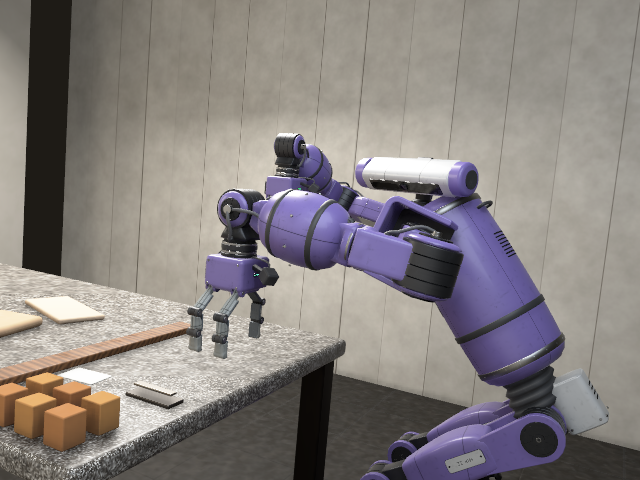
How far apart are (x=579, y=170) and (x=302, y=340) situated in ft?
6.500

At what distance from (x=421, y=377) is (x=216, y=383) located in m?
2.331

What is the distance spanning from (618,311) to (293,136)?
213.2 centimetres

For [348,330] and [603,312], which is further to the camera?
[348,330]

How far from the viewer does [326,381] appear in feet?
5.390

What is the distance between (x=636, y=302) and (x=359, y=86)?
1879 mm

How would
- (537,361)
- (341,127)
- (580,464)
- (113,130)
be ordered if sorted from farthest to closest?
(113,130), (341,127), (580,464), (537,361)

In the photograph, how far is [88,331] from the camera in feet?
5.027

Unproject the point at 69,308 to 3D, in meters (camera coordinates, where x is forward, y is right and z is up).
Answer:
(1.686, -0.720, -0.197)

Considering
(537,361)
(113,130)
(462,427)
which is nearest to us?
(537,361)

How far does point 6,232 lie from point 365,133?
248.0 cm

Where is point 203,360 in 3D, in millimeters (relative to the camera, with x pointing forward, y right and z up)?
(1380, -274, -284)

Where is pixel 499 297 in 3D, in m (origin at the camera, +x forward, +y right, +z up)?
(1.306, 0.400, -0.128)

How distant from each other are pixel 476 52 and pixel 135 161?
2.516 metres

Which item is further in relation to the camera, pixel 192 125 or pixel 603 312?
pixel 192 125

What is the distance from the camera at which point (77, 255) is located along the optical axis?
463.2 cm

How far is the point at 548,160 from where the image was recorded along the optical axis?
299.7 centimetres

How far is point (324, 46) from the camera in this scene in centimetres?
354.5

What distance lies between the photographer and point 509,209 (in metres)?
3.099

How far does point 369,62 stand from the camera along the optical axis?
341.8cm

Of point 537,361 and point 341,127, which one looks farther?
point 341,127

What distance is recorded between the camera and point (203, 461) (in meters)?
2.399

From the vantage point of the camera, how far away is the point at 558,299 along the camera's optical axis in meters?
3.010
